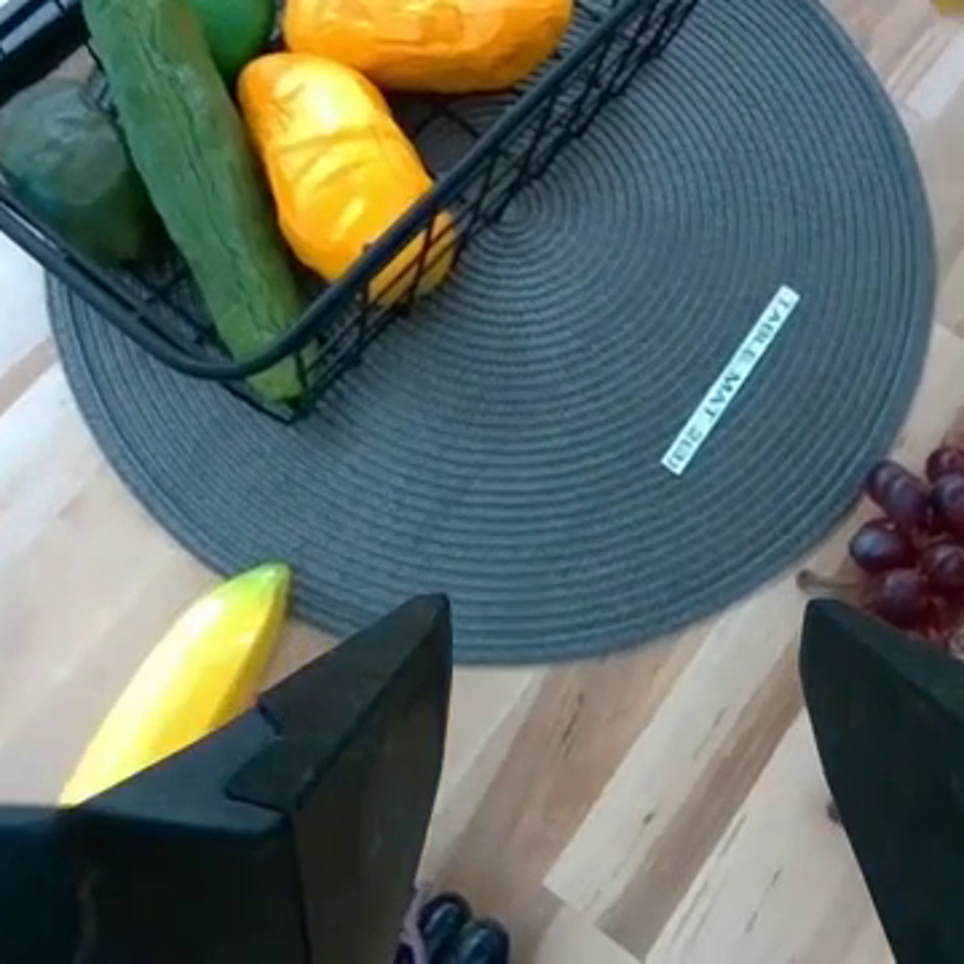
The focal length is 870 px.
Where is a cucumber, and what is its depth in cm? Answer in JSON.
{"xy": [180, 124], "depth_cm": 30.0}
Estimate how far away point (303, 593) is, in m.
0.32
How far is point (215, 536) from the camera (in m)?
0.32
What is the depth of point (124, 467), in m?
0.32
